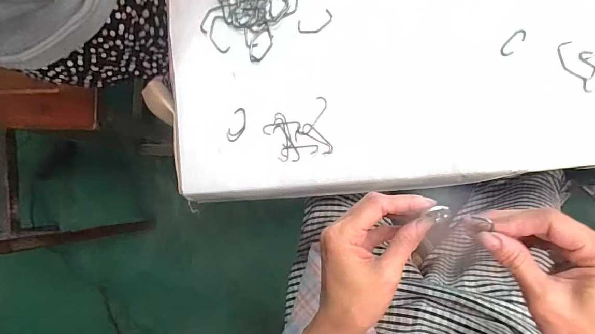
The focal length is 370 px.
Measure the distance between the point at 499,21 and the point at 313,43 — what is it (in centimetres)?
18.9

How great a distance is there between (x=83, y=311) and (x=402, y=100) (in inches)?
56.27

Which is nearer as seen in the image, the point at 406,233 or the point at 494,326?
the point at 406,233

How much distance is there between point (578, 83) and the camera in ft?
1.098

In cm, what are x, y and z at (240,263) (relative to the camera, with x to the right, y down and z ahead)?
(-18.0, 31.3, 120.9)

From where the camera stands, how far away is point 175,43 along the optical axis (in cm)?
43.6

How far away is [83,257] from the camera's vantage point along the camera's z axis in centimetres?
133.9

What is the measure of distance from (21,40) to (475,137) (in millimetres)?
571

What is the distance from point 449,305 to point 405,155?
7.26 inches

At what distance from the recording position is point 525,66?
34.9 cm

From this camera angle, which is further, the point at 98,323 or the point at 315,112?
the point at 98,323

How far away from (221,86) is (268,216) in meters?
0.775

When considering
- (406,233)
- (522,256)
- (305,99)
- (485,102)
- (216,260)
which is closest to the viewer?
(522,256)

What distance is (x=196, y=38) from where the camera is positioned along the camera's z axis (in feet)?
1.415

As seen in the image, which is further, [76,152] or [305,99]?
[76,152]

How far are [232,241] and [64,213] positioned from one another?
65.8 centimetres

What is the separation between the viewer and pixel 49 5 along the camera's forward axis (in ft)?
1.652

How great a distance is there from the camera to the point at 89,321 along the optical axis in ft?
4.491

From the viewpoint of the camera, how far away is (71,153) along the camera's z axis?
53.87 inches

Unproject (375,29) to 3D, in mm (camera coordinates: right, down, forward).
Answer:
(81, -142, 385)

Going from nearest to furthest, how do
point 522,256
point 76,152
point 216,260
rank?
point 522,256, point 216,260, point 76,152

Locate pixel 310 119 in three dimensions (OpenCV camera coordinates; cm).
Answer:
(1.5, -5.0, 39.9)

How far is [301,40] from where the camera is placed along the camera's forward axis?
0.406 metres
